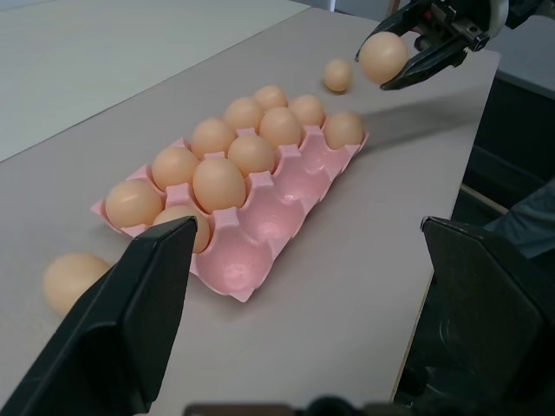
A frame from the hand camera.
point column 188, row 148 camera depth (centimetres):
28.9
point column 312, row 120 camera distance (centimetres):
32.8
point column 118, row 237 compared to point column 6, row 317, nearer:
point column 6, row 317
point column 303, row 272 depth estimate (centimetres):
24.7
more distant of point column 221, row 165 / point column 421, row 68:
point column 421, row 68
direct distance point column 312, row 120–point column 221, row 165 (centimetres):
12.1
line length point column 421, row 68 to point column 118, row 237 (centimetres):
29.2
